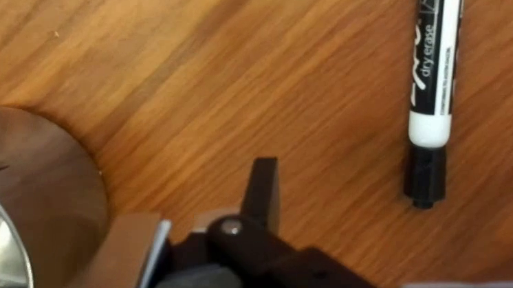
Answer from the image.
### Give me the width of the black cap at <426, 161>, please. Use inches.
0.7 inches

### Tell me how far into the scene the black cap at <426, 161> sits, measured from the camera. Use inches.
8.5 inches

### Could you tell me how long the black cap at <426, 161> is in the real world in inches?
1.1 inches

